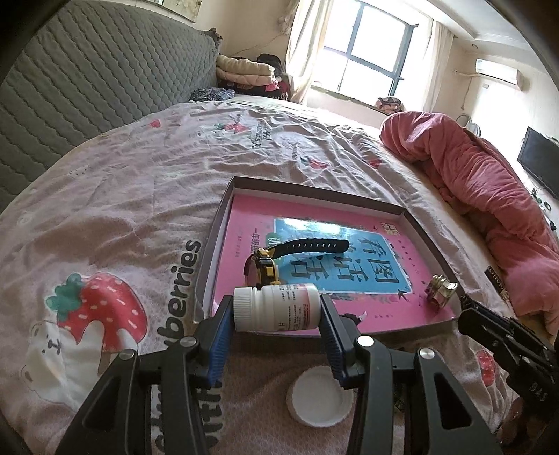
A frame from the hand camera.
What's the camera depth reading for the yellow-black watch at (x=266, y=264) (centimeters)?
15.7 centimeters.

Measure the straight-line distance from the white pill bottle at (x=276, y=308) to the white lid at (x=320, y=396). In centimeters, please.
8.6 centimeters.

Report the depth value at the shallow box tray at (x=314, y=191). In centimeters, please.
31.3 centimeters.

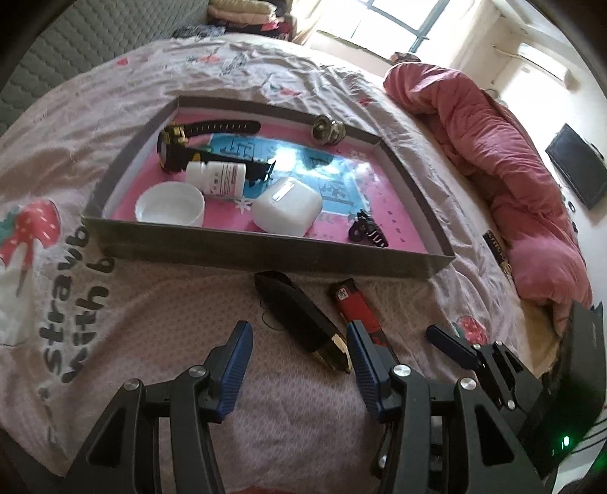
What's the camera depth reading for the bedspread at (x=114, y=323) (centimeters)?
9.6 centimeters.

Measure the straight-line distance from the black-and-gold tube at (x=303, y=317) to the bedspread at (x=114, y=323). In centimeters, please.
11.5 centimeters.

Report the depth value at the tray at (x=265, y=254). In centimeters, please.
14.5 centimeters.

